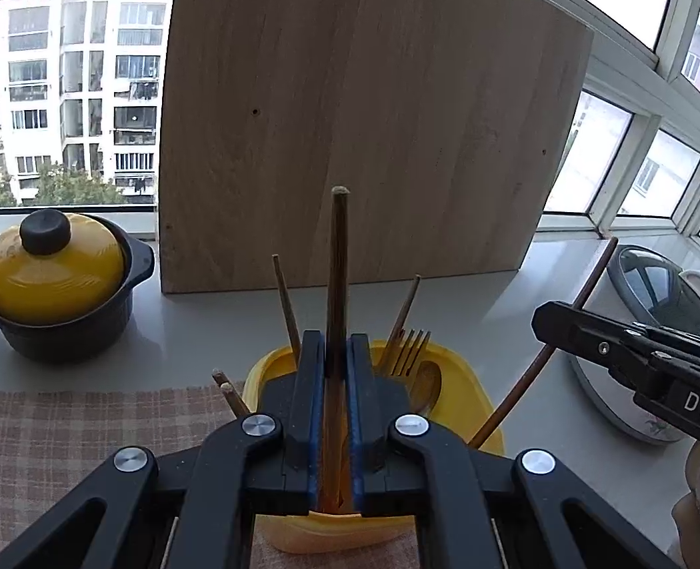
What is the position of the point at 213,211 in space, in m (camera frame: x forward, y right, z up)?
(0.396, -0.138, 0.073)

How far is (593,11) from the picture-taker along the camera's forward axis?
0.50 metres

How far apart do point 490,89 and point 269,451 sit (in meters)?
0.48

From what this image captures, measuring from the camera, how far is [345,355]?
0.12 meters

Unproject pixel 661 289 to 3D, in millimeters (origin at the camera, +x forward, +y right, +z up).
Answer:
(468, 448, -21)

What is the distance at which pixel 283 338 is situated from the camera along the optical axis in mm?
429

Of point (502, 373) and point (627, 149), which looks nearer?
point (502, 373)

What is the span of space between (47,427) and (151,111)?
37.1 cm

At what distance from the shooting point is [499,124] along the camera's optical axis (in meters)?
0.47

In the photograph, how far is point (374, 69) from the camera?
372 mm

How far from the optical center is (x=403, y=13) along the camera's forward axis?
0.34m

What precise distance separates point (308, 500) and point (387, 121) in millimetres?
405

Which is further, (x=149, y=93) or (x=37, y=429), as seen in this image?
(x=149, y=93)

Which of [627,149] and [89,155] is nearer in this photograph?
[89,155]

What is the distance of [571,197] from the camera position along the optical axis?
84.7 centimetres

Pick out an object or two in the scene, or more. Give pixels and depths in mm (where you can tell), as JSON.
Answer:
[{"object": "spoon", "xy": [427, 383], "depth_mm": 279}, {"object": "large wooden board", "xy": [364, 100], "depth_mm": 388}, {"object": "yellow utensil holder", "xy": [463, 373], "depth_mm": 261}, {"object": "yellow-lidded dark pot", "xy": [53, 286], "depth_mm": 275}, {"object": "fork", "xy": [407, 349], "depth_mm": 267}, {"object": "wooden chopstick", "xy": [337, 279]}]

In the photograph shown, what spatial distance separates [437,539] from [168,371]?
355mm

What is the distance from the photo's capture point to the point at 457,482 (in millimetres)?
66
